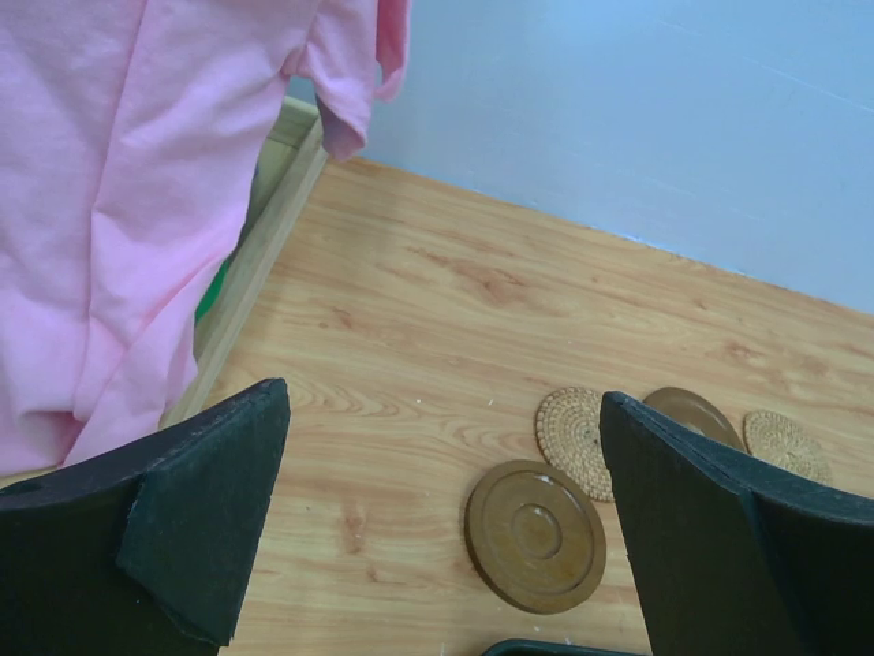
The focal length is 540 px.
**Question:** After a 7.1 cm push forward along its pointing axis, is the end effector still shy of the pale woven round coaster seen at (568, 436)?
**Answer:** Yes.

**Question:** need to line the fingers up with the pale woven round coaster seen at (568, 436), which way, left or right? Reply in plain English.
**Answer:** Relative to the gripper, the pale woven round coaster seen at (568, 436) is on the right.

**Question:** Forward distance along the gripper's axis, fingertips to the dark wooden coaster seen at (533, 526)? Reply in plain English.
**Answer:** Along the gripper's pointing direction, the dark wooden coaster seen at (533, 526) lies ahead of the fingertips by 2.5 in.

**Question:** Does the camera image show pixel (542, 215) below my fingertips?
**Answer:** No.

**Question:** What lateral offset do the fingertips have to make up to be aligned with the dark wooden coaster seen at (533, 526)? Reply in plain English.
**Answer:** Lining my fingers up with the dark wooden coaster seen at (533, 526) takes a sideways move of 2.5 in right.

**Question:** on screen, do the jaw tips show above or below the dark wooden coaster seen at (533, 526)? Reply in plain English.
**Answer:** In the frame, the jaw tips are above the dark wooden coaster seen at (533, 526).

